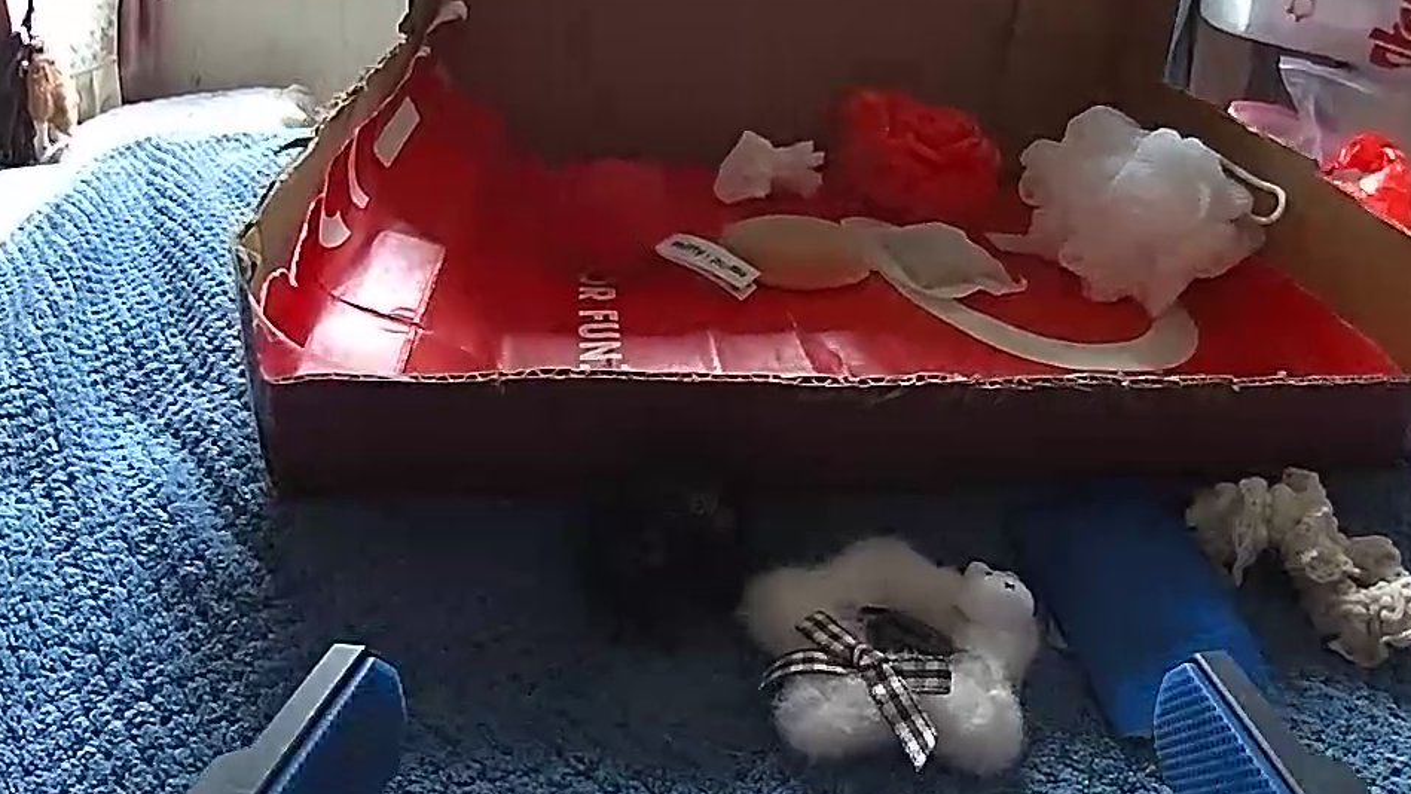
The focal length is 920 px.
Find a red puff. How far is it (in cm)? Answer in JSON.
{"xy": [918, 161], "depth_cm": 37.1}
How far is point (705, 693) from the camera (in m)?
0.168
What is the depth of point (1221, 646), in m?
0.179
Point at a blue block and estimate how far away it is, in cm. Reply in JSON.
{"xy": [1117, 564], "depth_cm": 20.3}
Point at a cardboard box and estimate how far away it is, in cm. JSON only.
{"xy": [637, 14], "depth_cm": 38.7}
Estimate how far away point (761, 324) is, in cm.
28.9
